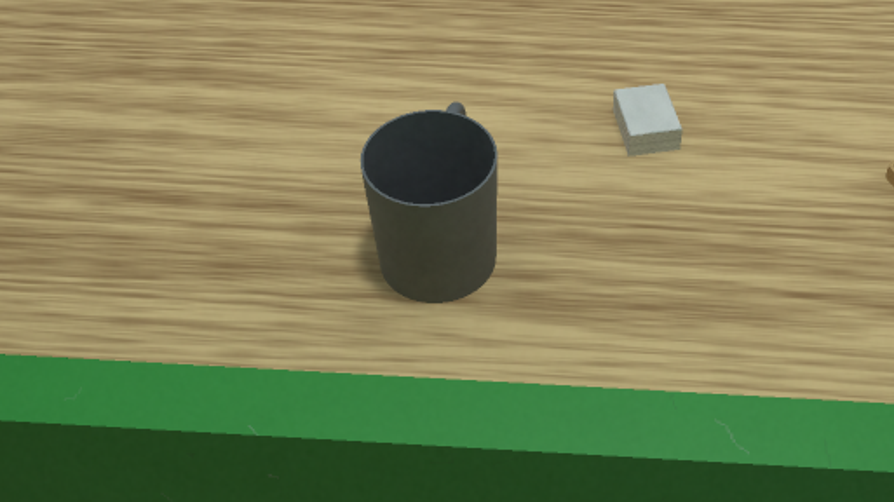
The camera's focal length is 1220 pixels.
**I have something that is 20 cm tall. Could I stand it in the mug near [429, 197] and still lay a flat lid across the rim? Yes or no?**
no

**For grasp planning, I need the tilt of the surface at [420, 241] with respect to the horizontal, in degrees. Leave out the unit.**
88

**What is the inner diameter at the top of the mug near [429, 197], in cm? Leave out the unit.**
8

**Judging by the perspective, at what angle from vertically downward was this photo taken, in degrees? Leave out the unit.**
41

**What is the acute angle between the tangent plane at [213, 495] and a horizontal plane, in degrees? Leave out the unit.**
90

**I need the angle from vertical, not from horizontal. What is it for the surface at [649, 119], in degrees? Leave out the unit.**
90

